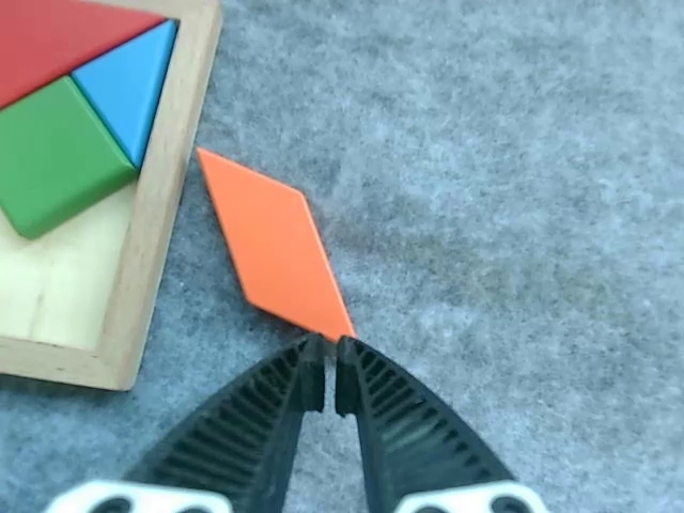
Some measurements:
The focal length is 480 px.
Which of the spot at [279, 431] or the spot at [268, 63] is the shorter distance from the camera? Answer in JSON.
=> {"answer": "spot at [279, 431]"}
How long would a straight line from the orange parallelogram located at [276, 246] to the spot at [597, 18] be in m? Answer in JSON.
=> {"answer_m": 0.143}
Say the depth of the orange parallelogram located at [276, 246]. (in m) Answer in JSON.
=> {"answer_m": 0.135}
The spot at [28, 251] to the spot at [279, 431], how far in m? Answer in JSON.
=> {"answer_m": 0.098}
